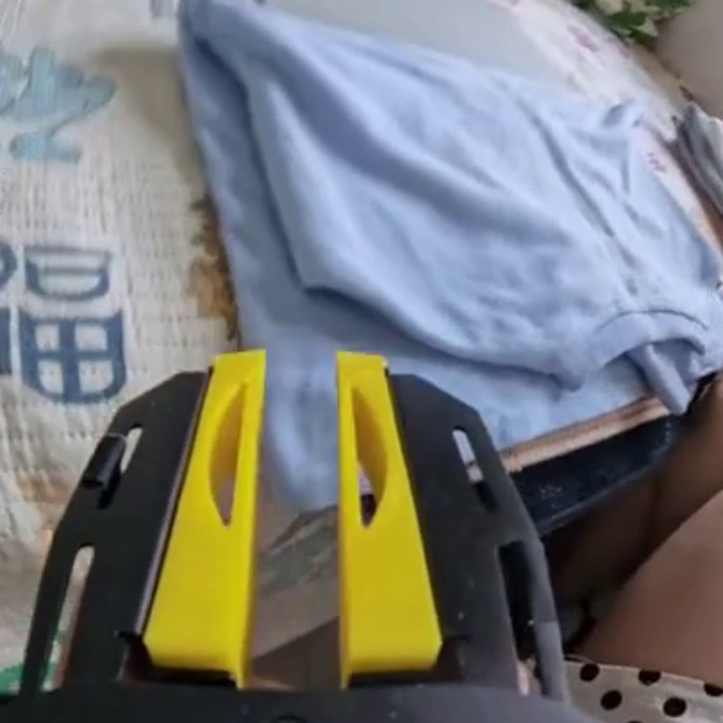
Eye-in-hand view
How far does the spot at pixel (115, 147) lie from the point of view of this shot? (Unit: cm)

Estimated at 28.3 cm.

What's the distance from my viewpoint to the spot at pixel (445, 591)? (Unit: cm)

Looks like 7.0 cm.

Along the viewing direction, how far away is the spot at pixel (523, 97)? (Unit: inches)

I'd estimate 20.4 in.

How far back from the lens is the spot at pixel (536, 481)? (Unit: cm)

Roughly 31.6 cm from the viewpoint.

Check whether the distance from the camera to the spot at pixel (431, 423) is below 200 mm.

Yes.

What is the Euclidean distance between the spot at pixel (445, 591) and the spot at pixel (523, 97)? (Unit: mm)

approx 586 mm

